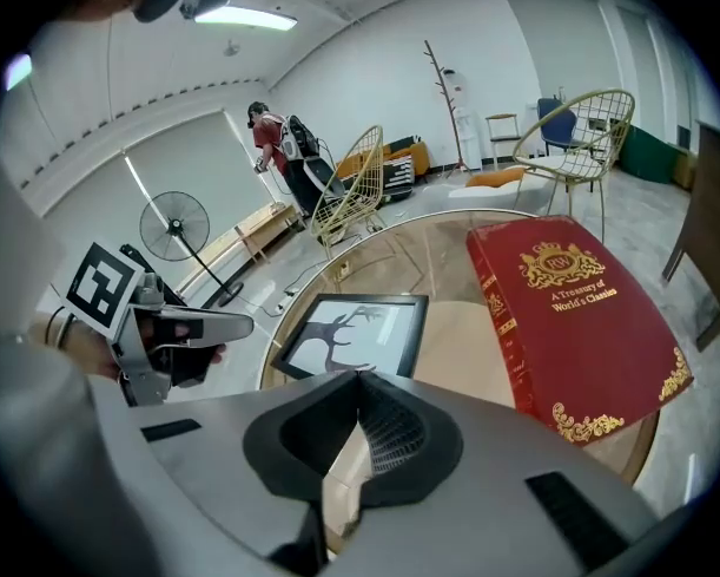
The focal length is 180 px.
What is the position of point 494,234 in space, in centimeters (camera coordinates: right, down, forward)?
(18.9, -7.5, 21.2)

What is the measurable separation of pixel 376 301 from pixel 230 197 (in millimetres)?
3281

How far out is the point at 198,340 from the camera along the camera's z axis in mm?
135

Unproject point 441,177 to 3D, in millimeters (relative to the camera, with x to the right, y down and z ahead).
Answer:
(1136, -1536, 2123)

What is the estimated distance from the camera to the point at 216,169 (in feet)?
6.61

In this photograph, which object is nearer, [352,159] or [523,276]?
[523,276]

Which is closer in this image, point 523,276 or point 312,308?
point 523,276

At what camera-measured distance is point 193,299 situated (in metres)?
1.89

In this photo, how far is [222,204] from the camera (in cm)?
222.2

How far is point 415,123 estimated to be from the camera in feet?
6.54

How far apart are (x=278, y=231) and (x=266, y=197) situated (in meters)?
0.72

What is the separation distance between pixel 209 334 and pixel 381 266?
0.42m

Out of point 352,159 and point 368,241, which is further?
point 352,159

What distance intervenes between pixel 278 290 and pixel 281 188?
2.44 meters

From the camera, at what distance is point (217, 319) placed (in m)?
0.15

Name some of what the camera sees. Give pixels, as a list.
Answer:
- big red book (568,306)

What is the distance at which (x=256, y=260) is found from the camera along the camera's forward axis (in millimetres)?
2551

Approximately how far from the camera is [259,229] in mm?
2062
